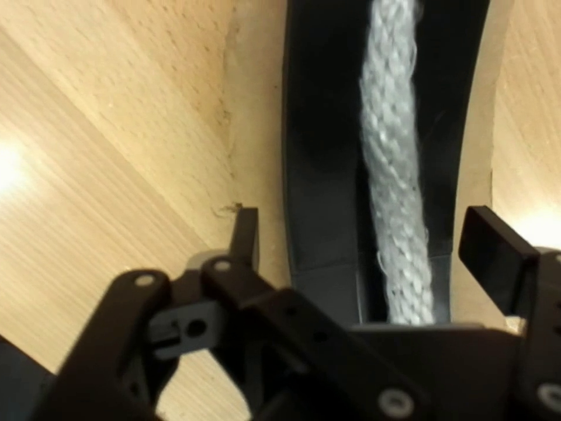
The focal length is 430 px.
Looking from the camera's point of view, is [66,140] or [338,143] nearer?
[338,143]

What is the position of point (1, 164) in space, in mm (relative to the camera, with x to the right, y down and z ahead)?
(-135, -22, 212)

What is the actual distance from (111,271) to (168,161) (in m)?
0.071

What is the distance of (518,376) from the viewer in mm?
70

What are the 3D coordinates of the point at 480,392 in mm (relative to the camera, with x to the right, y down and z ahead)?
(36, 33, 77)

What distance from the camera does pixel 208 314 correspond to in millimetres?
114

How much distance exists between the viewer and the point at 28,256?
230 millimetres

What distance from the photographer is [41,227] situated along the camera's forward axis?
8.86 inches

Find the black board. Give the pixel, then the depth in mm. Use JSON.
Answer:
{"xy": [321, 146], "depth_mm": 143}

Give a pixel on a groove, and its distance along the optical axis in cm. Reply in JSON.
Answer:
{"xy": [371, 274], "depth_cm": 16.1}

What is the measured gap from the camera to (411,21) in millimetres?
129

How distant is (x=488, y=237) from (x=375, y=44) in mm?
75

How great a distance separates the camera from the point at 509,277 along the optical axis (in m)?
0.131

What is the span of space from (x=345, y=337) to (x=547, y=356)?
3.5 cm

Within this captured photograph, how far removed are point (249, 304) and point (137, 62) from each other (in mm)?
150

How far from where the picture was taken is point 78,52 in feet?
0.643

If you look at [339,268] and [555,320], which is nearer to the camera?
[555,320]

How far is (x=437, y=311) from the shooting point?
0.540ft

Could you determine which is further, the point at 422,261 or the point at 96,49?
the point at 96,49
